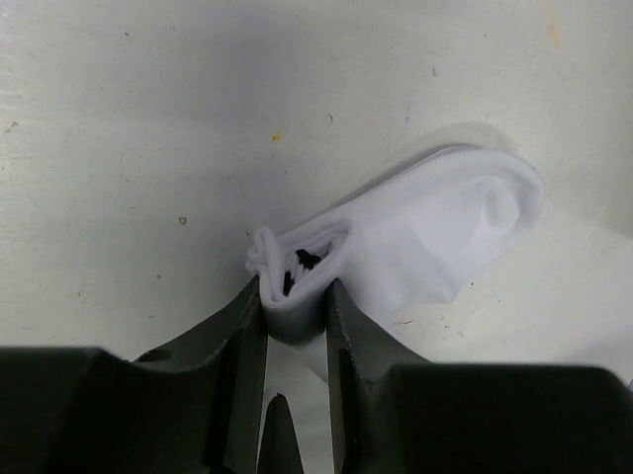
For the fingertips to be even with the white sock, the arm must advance 38 millimeters.
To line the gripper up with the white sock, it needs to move 50 millimeters right.
